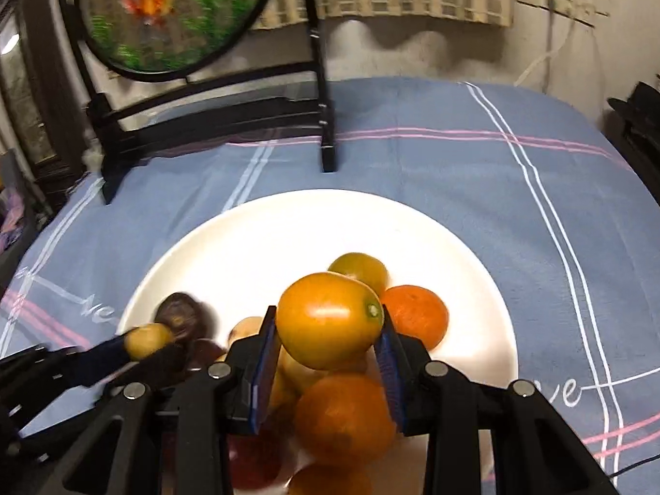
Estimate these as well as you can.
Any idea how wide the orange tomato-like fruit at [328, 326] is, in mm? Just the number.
36
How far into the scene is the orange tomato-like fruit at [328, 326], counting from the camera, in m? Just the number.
0.09
